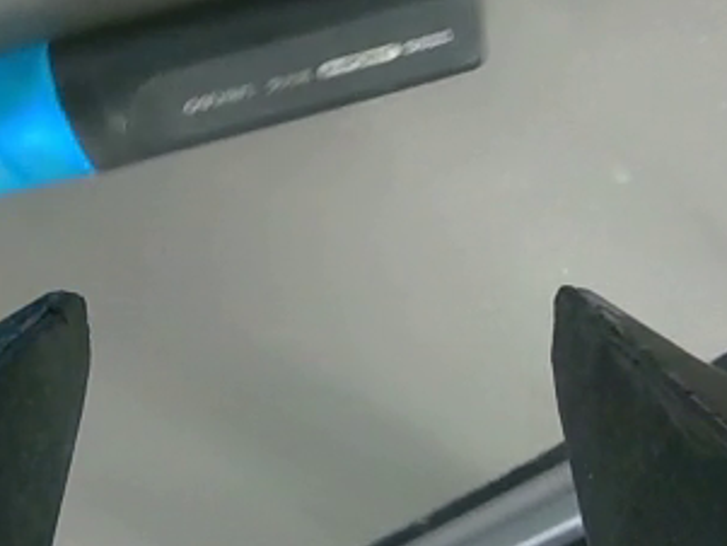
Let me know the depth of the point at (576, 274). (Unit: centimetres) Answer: 22.6 cm.
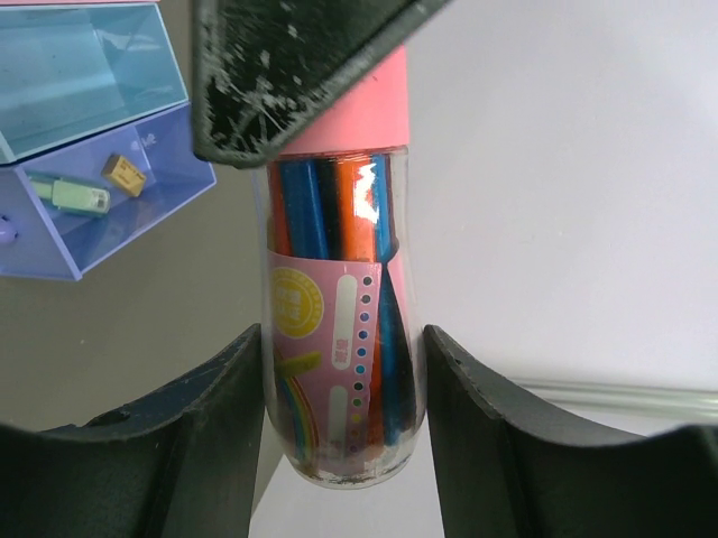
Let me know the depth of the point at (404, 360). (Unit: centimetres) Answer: 11.9 cm.
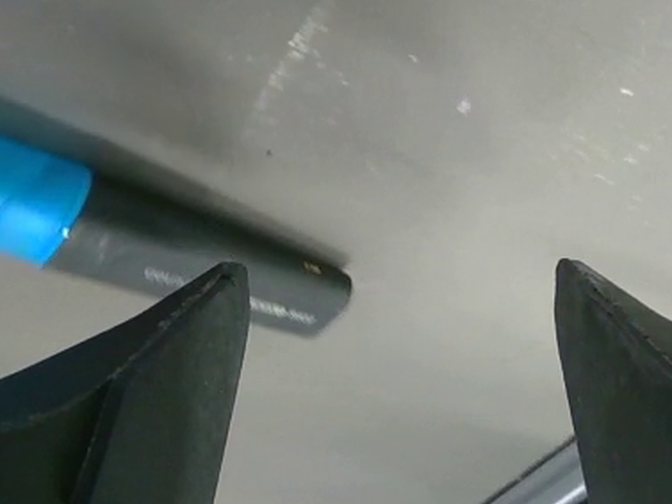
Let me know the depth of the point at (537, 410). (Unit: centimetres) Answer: 26.4 cm.
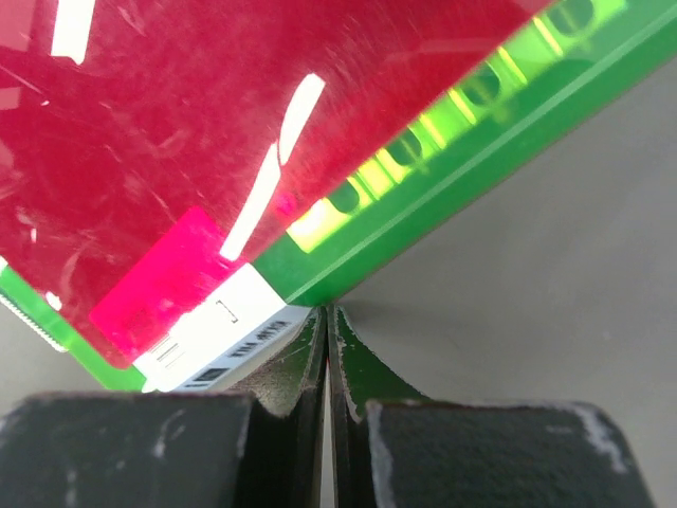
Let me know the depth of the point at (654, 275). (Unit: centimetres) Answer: 11.4 cm.
